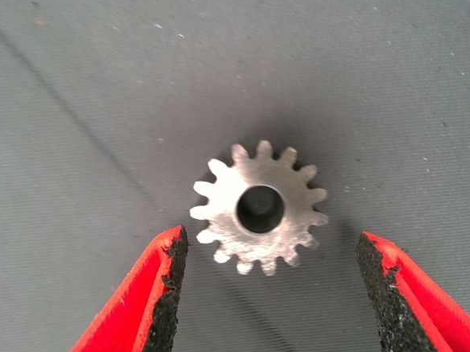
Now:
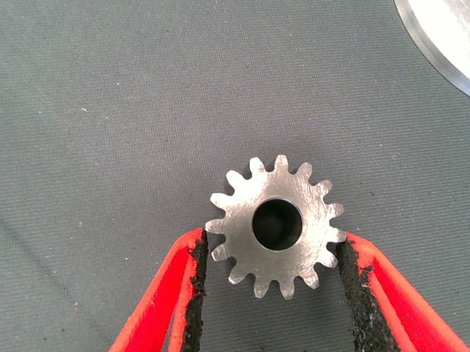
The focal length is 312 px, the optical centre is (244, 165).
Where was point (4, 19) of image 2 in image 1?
out of view
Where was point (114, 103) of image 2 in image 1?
[187, 18]
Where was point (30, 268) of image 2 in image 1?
[119, 178]
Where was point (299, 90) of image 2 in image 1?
[381, 8]
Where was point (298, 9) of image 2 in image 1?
out of view
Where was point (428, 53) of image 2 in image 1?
out of view
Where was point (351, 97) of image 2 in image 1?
[438, 17]
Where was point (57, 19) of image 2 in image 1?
out of view
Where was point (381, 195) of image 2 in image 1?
[453, 126]
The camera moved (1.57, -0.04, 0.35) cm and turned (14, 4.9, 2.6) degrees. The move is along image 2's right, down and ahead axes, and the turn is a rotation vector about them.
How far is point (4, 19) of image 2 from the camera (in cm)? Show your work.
Same point in image 1: out of view, so can't triangulate
Estimated depth ~ 11.3 cm
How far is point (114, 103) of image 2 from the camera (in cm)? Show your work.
Same point in image 1: (187, 18)
Lens distortion: small
Without the rotation = (187, 18) rotated by (-14, -4.9, -2.6) degrees = (160, 104)
Shift in x = 160 - 114 = 46 px
Pixels from centre = 160 - 244 = -84 px
Depth = (focal length * move right - pixels from centre * move ahead) / shift = (312 * 1.57 - (-84) * 0.35) / 46 = (489.84 - (-29.4)) / 46 = 519.24 / 46 = 11.3 cm
